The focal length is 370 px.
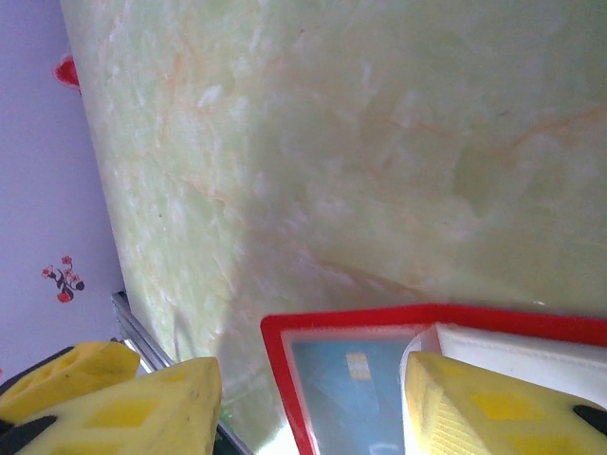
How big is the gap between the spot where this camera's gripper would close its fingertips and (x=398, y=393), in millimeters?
59

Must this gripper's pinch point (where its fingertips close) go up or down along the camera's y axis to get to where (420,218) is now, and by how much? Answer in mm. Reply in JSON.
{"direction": "up", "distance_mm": 40}

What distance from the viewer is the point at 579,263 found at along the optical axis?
0.301ft

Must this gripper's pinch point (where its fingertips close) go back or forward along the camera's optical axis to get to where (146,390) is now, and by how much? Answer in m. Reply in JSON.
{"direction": "back", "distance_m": 0.019}

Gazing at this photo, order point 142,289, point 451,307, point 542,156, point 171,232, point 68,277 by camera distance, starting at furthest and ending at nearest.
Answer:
point 68,277 → point 142,289 → point 171,232 → point 451,307 → point 542,156

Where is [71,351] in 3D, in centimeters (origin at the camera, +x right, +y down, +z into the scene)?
(-11.5, 6.0, 17.9)

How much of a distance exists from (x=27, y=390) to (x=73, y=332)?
0.46 meters

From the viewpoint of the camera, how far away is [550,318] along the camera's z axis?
0.326 ft

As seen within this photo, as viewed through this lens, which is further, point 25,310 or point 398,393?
point 25,310

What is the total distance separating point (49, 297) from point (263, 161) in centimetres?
50.0

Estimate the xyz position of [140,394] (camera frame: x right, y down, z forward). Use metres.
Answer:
(-0.032, 0.033, 0.072)

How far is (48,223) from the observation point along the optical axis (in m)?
0.50

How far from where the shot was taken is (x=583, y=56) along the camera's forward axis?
8.2 centimetres

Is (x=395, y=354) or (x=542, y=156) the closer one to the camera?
(x=542, y=156)

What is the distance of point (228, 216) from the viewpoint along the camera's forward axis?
224mm

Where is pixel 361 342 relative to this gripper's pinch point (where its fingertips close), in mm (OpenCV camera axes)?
(19, 7, 48)

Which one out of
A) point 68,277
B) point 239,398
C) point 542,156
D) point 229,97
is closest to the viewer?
point 542,156

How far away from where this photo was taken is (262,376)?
0.25m

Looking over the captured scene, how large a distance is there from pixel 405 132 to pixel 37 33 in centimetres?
52.6

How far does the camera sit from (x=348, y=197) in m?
0.15

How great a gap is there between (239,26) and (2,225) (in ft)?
1.55

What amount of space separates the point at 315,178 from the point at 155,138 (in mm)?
179

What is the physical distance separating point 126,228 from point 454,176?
38.9cm

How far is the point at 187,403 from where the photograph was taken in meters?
0.07

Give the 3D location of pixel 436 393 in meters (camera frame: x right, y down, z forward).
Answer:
(0.025, 0.032, 0.071)

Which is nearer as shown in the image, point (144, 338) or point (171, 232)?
point (171, 232)

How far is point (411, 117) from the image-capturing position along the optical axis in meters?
0.12
